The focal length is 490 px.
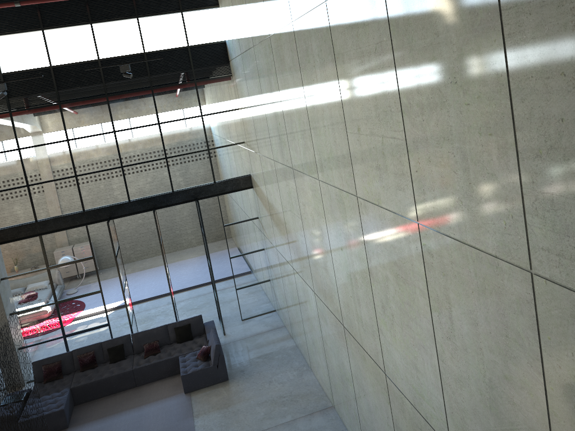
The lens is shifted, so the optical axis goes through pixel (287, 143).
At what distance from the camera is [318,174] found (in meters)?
7.19

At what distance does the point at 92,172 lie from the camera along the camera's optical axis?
1199cm

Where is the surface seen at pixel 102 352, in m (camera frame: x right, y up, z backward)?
(-4.29, -4.84, -11.42)

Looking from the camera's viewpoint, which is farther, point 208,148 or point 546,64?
point 208,148

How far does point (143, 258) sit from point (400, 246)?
56.3 ft

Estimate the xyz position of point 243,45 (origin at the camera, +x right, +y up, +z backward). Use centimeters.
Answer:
(-93, 210, -1049)

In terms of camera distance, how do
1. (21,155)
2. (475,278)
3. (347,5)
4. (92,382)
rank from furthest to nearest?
1. (21,155)
2. (92,382)
3. (347,5)
4. (475,278)

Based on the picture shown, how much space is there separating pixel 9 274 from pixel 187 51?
6.83 metres

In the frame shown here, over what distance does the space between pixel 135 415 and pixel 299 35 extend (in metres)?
8.30

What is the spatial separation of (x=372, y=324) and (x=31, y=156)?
30.0 ft

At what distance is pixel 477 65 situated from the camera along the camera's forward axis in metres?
3.25

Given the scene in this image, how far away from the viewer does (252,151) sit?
12.0 meters

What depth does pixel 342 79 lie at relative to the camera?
5.56 metres

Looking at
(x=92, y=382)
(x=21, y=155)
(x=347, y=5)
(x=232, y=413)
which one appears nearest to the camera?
(x=347, y=5)

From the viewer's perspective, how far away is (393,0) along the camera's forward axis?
4.12m

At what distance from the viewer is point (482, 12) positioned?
10.2ft

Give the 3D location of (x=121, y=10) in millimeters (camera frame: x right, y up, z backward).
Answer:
(-4026, 3223, -11916)

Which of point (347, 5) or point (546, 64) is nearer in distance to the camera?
point (546, 64)

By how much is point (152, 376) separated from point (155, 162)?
4.94 metres

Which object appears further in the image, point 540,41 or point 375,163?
point 375,163

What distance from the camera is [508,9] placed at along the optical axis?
9.46ft

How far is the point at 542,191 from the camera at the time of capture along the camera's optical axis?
2911 millimetres

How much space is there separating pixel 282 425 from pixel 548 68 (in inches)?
332
